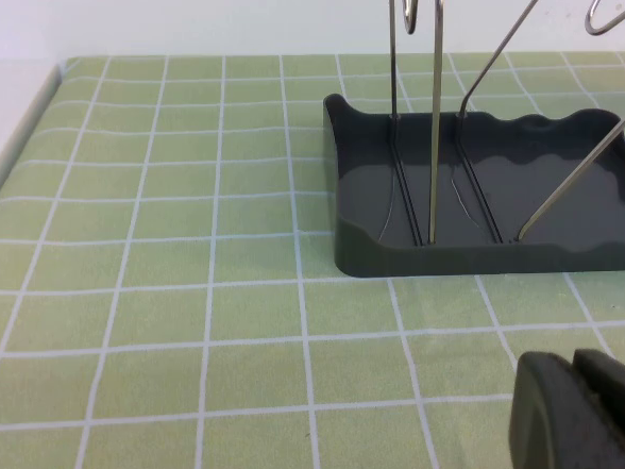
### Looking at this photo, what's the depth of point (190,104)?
56.1 cm

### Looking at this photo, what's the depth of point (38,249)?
40.4 cm

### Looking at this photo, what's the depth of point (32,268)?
38.9 cm

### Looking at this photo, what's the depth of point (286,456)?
29.0 cm

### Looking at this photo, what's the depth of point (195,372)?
32.7 cm

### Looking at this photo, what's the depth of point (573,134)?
51.7 cm

